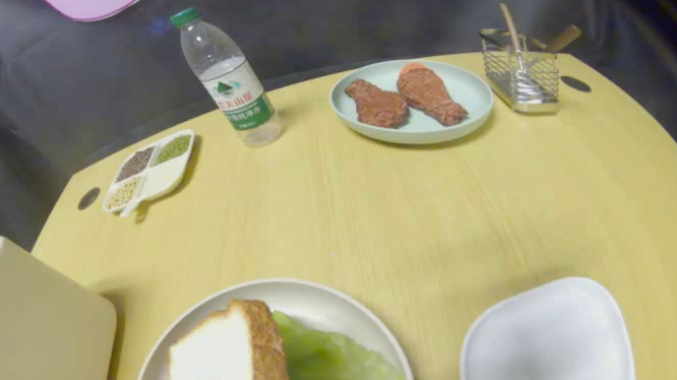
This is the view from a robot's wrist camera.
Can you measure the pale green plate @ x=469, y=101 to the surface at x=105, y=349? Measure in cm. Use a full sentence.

From the pale green plate @ x=469, y=101 to the surface at x=105, y=349 it is 52.5 centimeters.

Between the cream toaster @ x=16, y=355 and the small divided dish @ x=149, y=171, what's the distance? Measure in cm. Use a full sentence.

The distance from the cream toaster @ x=16, y=355 to the small divided dish @ x=149, y=171 is 36.6 centimeters.

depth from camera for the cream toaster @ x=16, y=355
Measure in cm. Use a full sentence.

Relative to the camera, the cream toaster @ x=16, y=355 sits at a depth of 12.2 centimeters.

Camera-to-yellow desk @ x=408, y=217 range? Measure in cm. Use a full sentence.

The camera sees the yellow desk @ x=408, y=217 at a depth of 29.0 centimeters.

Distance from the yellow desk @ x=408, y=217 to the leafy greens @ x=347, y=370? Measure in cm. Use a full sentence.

The leafy greens @ x=347, y=370 and the yellow desk @ x=408, y=217 are 15.7 centimeters apart.

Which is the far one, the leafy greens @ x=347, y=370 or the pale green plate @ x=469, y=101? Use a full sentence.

Between the leafy greens @ x=347, y=370 and the pale green plate @ x=469, y=101, the one lying at greater depth is the pale green plate.

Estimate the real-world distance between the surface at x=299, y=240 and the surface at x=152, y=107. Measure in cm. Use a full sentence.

Taking depth into account, the surface at x=299, y=240 and the surface at x=152, y=107 are 51.9 centimeters apart.

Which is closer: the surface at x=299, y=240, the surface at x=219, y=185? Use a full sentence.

Comparing the surface at x=299, y=240 and the surface at x=219, y=185, the smaller distance from the camera belongs to the surface at x=299, y=240.

